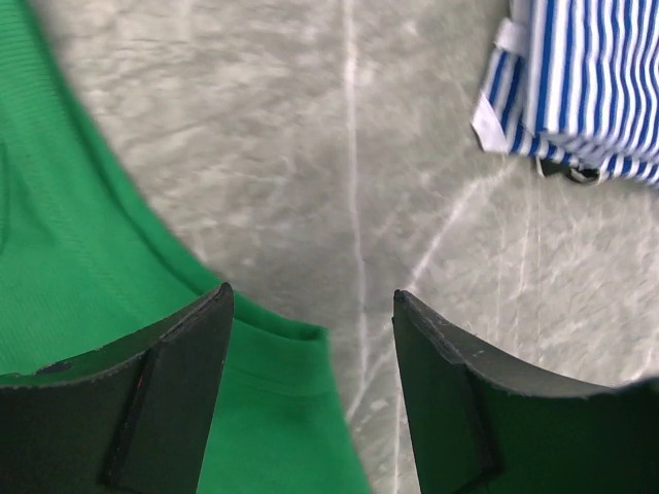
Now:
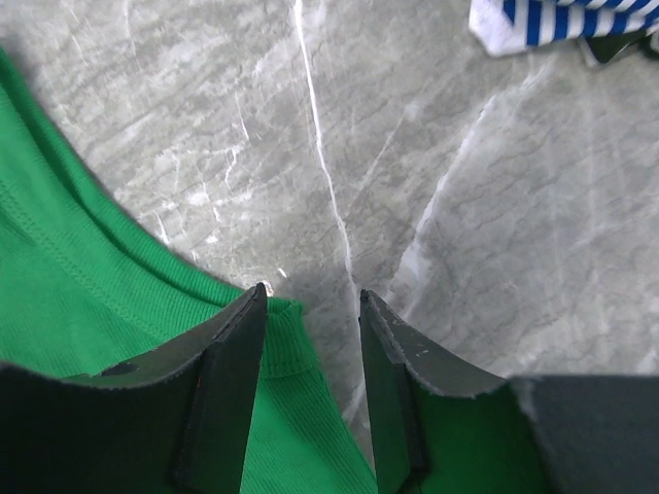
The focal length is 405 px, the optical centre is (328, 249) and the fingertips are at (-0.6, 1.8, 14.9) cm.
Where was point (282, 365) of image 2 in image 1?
[303, 386]
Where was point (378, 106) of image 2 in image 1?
[401, 169]
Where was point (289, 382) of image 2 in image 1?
[308, 401]
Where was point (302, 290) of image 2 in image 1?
[323, 316]
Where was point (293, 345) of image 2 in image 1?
[317, 368]
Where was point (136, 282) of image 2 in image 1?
[173, 296]
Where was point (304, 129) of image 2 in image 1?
[342, 175]
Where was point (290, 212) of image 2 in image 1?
[322, 247]
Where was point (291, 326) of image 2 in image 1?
[317, 351]
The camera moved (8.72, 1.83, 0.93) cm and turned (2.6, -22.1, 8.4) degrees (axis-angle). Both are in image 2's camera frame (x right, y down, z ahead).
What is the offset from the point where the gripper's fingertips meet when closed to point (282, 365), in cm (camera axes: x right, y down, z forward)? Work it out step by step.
In image 1: (303, 386)
Lens distortion: small
Corrected for the turn = (303, 386) rotated by (-2.6, 22.1, -8.4) degrees = (489, 407)
Disparity in x = 489 - 282 = 207 px
Pixels from centre = 489 - 328 = 161 px
Depth = (focal length * move right - pixels from centre * move ahead) / disparity = (405 * 8.72 - 161 * 0.93) / 207 = (3531.6 - 149.73) / 207 = 3381.87 / 207 = 16.3 cm
Right of the camera = (x - centre x) * depth / focal length = (282 - 328) * 16.3 / 405 = -1.9 cm
Down from the camera = (y - centre y) * depth / focal length = (365 - 249) * 16.3 / 405 = 4.7 cm
Offset = (right, down, depth) - fingertips = (-1.9, 4.7, 16.3) - (-0.6, 1.8, 14.9) = (-1.3, 2.9, 1.4) cm
Between the fingers? no
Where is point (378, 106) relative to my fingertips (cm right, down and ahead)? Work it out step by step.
In image 1: (401, 169)
Lens distortion: small
Corrected for the turn = (401, 169) rotated by (-2.6, 22.1, -8.4) degrees = (568, 153)
Disparity in x = 568 - 378 = 190 px
Pixels from centre = 568 - 328 = 240 px
Depth = (focal length * move right - pixels from centre * move ahead) / disparity = (405 * 8.72 - 240 * 0.93) / 190 = (3531.6 - 223.2) / 190 = 3308.4 / 190 = 17.4 cm
Right of the camera = (x - centre x) * depth / focal length = (378 - 328) * 17.4 / 405 = 2.1 cm
Down from the camera = (y - centre y) * depth / focal length = (106 - 249) * 17.4 / 405 = -6.1 cm
Offset = (right, down, depth) - fingertips = (2.1, -6.1, 17.4) - (-0.6, 1.8, 14.9) = (2.7, -7.9, 2.5) cm
Between the fingers? no
